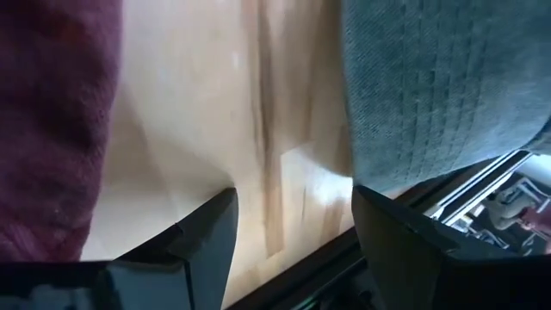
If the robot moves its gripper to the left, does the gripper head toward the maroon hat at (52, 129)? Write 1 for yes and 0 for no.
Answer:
1
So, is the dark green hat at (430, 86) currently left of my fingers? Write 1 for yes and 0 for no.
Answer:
0
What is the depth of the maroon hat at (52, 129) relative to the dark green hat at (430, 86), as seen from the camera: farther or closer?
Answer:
closer
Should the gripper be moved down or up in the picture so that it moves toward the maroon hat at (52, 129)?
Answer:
up
